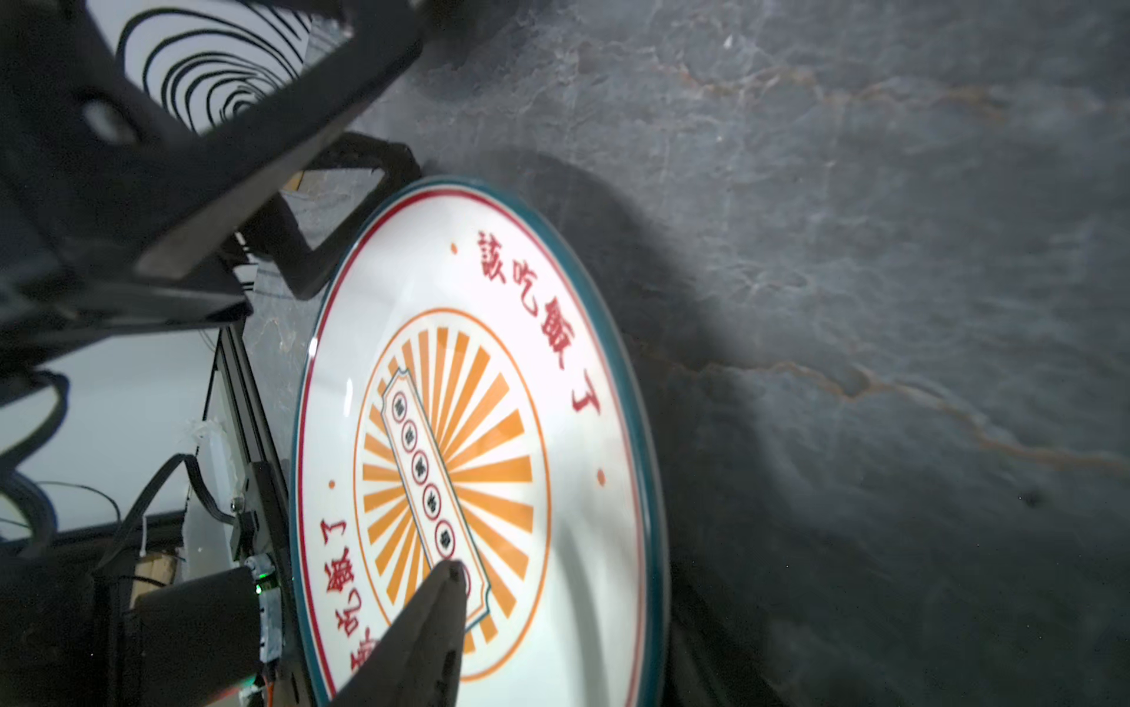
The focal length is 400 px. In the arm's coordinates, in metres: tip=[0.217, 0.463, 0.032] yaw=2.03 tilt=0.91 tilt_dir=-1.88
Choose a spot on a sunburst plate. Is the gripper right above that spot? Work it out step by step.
Sunburst plate: pixel (477, 458)
Going straight down, the gripper lands at: (561, 571)
Gap right in the picture ~ -0.037 m
Gap up in the picture ~ 0.023 m
Picture right, in the arm's axes = (cos(yaw), sin(yaw)) = (cos(2.03), sin(2.03)) = (-0.443, 0.896)
Picture up, in the arm's axes = (-sin(yaw), cos(yaw)) = (-0.896, -0.443)
Move = gap right * picture right + gap up * picture up = -0.037 * (-0.443, 0.896) + 0.023 * (-0.896, -0.443) = (-0.004, -0.043) m
Target = tip + move = (0.217, 0.463) + (-0.004, -0.043) = (0.213, 0.420) m
Distance to move = sqrt((-0.004)**2 + (-0.043)**2) = 0.043 m
Lined up (within 0.02 m)? 0.043 >= 0.02, so no
